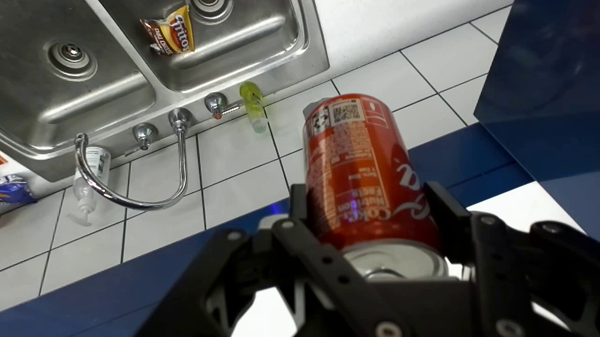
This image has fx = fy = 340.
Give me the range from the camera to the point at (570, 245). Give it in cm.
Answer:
Its depth is about 10.8 cm.
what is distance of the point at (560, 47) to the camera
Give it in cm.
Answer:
I'd estimate 20.6 cm.
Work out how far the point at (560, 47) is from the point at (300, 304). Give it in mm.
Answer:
Roughly 217 mm.
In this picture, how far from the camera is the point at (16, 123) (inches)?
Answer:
The point at (16, 123) sits about 32.9 in away.
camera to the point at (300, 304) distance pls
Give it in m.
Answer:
The depth is 0.106 m.
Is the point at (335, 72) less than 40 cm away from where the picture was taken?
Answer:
No
